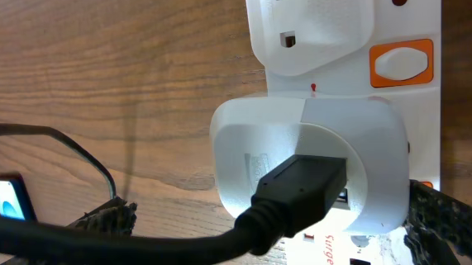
What's the remaining forward stroke to the phone? Roughly is fine. Answer in a sentence.
=> Along where the gripper points, the separation between its tips and the phone is 0.17 m.
To grab the phone, do I steer left or right? Answer in a sentence.
=> To bring the tool in line with the phone, nudge it left.
